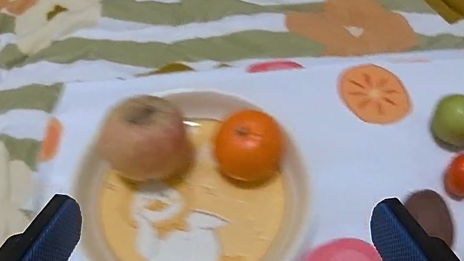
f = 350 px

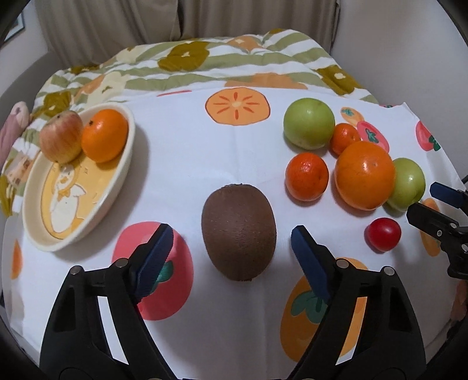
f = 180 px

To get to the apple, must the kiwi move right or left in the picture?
right
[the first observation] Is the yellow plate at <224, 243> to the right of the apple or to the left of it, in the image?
left
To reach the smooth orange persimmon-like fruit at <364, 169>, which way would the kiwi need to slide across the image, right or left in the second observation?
right
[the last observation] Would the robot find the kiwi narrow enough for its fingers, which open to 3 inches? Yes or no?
yes
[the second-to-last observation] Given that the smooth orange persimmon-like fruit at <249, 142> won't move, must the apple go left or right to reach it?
left
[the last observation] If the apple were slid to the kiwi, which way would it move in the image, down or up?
down
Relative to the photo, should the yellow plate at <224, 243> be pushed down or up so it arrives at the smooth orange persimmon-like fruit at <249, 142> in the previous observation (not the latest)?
up
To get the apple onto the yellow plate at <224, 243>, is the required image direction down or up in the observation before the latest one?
down
